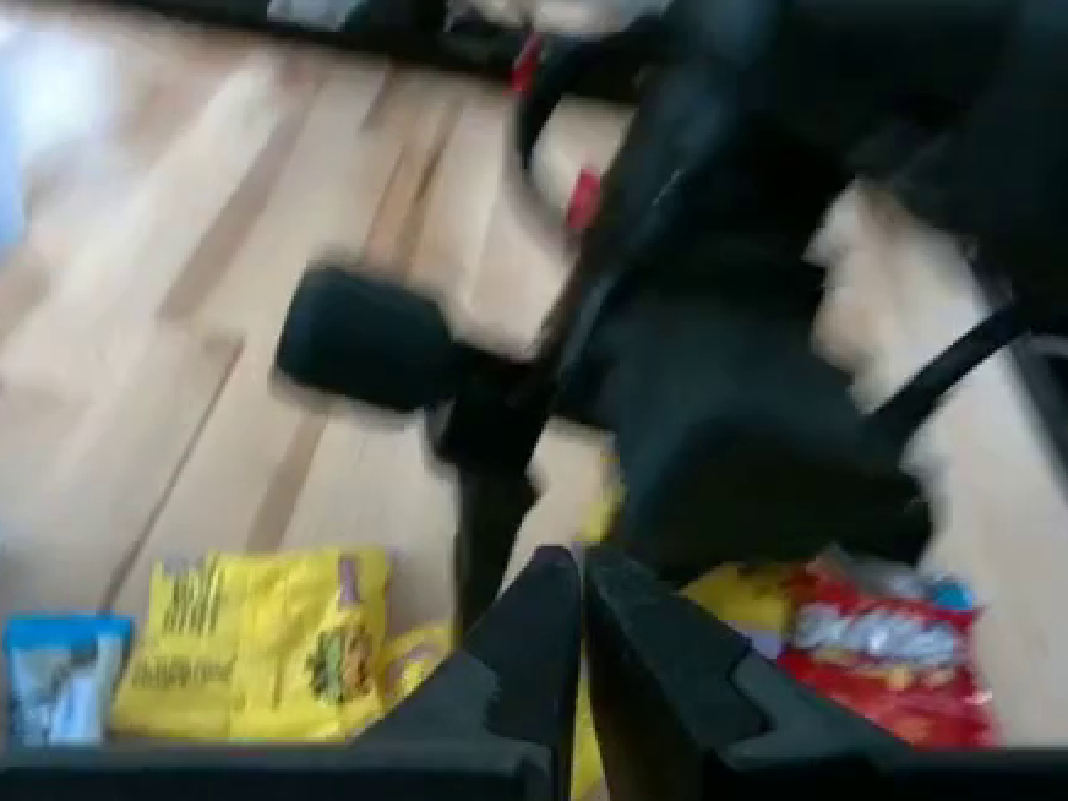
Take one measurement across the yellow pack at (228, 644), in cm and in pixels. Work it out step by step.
Physical size ≈ 6.8 cm
Edges: (138, 644), (380, 644)
Size in the image = 380 - 138 = 242 px
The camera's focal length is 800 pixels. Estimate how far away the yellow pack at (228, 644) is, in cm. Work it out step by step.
Distance = focal length · physical size / size in the image = 800 · 6.8 / 242 = 22.5 cm
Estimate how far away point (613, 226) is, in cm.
19.4
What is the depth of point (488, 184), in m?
0.444
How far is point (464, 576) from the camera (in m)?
0.221
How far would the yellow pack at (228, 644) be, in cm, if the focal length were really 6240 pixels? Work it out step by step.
Distance = focal length · physical size / size in the image = 6240 · 6.8 / 242 = 175.3 cm
